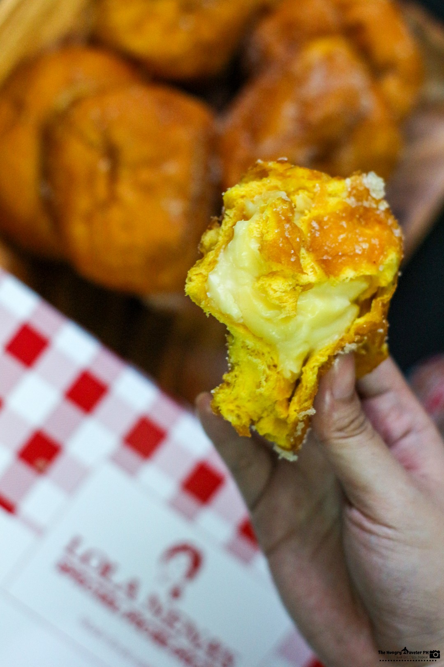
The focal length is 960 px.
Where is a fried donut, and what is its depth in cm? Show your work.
Pixel: (295, 291)
Opposite edges: (262, 435), (323, 175)
Size in the image = √((323 - 262)² + (435 - 175)²) = 267 px
Actual size ≈ 8.3 cm
Depth = focal length × actual size / size in the image = 960 × 8.3 / 267 = 29.8 cm
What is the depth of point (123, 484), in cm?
40.3
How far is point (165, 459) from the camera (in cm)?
40.9
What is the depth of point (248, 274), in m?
0.292
